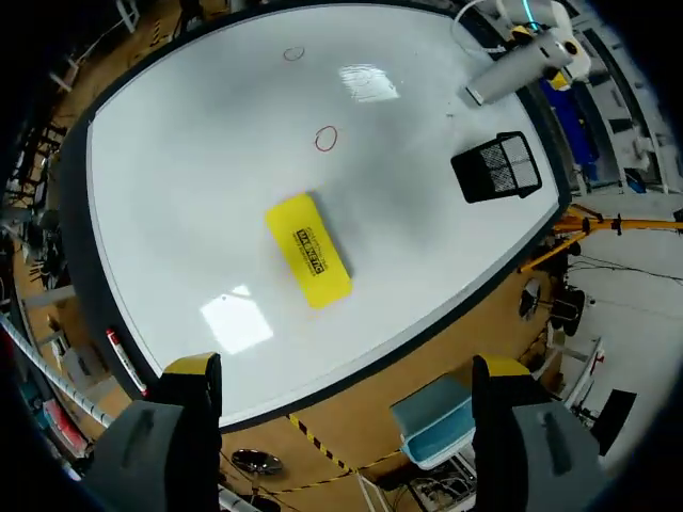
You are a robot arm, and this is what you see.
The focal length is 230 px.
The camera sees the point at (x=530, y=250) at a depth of 33.4 cm.
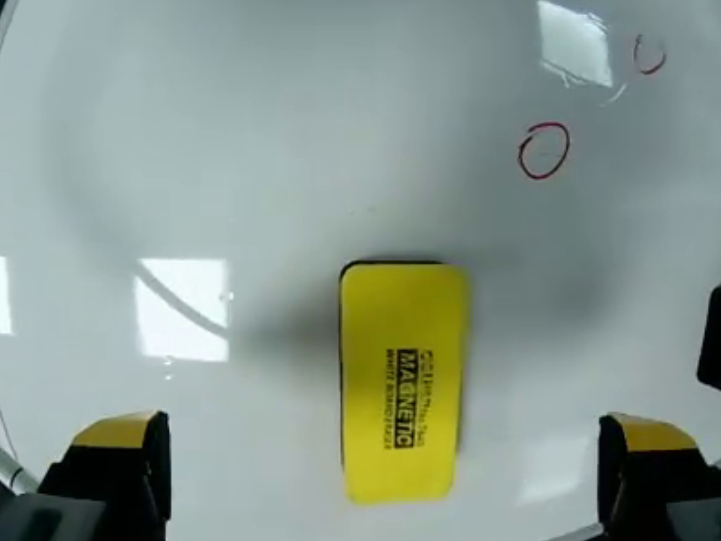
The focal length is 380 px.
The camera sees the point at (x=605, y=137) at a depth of 17.0 cm.
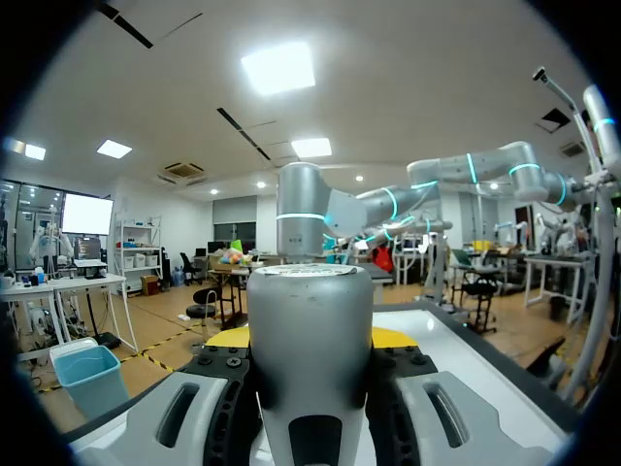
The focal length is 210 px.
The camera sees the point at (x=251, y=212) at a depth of 523.3 cm.
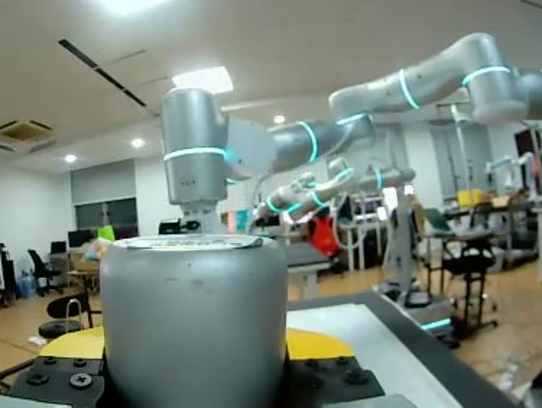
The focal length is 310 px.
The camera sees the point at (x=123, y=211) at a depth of 498.5 cm.
